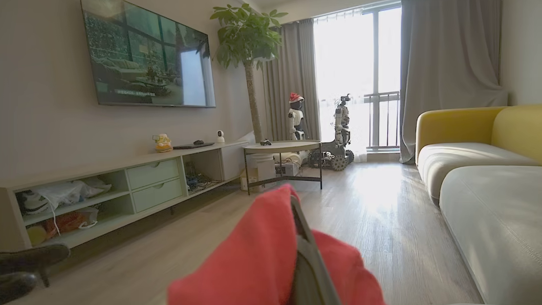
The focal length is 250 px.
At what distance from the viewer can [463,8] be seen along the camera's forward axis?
9.483ft

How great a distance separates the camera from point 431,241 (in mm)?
1252

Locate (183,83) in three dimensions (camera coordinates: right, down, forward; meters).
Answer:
(-0.812, -0.638, 2.415)

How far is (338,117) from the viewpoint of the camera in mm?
3268

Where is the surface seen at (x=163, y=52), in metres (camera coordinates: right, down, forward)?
(-0.931, -0.863, 2.251)

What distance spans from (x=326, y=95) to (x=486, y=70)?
191.3 cm

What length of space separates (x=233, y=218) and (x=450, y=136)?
2131 mm

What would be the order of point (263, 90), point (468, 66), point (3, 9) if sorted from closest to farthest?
1. point (3, 9)
2. point (468, 66)
3. point (263, 90)

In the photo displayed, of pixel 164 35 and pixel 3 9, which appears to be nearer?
pixel 3 9

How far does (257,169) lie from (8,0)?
1952 mm

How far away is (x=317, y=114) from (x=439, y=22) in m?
1.83

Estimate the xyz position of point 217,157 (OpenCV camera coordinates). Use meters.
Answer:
(-0.484, 0.051, 2.318)

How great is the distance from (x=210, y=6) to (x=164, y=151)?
6.157 feet

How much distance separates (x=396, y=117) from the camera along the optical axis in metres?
3.45

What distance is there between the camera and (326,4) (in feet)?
12.00

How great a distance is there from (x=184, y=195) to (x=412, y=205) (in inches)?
65.87

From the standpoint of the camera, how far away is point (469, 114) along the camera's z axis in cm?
223.6

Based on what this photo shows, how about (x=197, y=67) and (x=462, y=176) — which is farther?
(x=197, y=67)

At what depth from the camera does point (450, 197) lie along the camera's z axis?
1223mm

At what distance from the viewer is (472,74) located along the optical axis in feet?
9.23

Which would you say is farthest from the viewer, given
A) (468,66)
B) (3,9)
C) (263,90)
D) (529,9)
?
(263,90)

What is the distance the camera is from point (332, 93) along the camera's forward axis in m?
3.78

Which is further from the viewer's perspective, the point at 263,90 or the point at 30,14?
the point at 263,90
